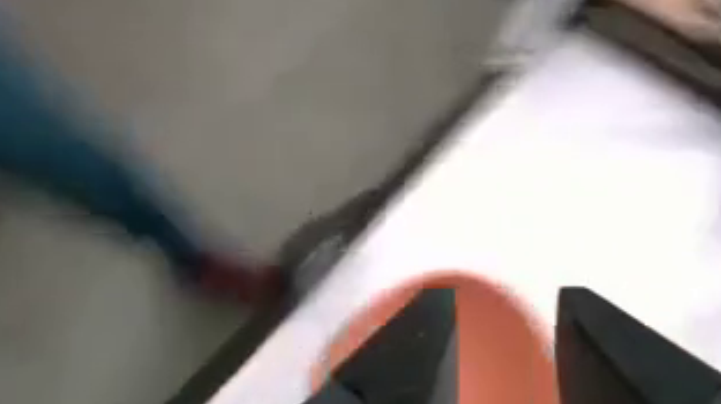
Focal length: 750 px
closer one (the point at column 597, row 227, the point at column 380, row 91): point at column 597, row 227
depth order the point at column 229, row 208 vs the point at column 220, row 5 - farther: point at column 220, row 5
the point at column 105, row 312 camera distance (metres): 1.44
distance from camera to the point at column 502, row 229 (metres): 0.67
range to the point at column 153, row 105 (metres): 1.68
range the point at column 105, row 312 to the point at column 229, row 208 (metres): 0.30
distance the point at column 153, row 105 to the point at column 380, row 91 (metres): 0.51
